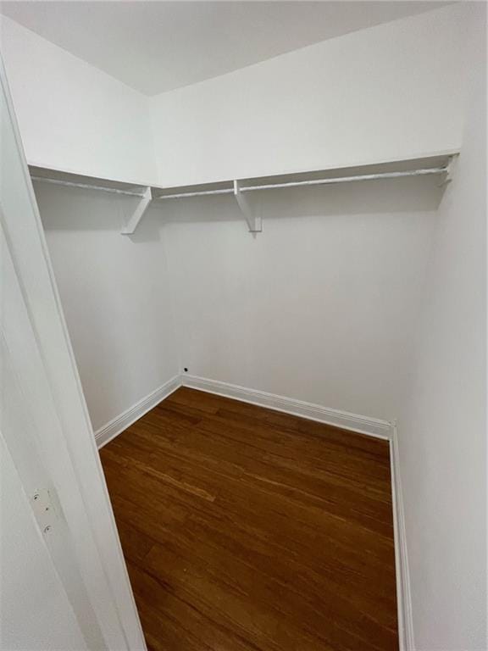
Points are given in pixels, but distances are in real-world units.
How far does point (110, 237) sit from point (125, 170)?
48cm

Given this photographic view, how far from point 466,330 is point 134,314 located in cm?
215

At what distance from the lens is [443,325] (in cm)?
116

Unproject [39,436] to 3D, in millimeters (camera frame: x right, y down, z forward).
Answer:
(-416, 225, 564)

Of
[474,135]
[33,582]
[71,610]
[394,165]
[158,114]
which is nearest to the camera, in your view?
[33,582]

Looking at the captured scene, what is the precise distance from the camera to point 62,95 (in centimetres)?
157

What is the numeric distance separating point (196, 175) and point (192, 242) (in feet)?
1.66

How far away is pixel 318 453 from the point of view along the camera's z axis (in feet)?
6.55

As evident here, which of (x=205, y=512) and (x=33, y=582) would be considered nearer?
(x=33, y=582)

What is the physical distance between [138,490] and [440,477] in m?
1.65

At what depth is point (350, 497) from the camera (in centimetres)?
166

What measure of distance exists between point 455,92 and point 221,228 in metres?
1.51

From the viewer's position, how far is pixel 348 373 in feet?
6.88

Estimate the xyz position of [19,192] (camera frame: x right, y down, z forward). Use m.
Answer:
(-0.40, -0.24, 0.50)

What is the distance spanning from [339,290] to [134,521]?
1905 mm

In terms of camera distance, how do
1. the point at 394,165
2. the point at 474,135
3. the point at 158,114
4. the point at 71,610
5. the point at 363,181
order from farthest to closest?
1. the point at 158,114
2. the point at 363,181
3. the point at 394,165
4. the point at 474,135
5. the point at 71,610

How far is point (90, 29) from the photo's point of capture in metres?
1.39

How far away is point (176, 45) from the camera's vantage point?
1.51m

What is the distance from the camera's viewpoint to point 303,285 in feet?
6.70

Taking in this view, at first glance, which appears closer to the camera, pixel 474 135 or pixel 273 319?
pixel 474 135

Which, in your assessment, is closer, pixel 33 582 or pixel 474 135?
pixel 33 582

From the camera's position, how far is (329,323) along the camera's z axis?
2049 mm

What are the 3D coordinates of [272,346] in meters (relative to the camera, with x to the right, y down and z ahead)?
(0.24, 0.17, 2.32)
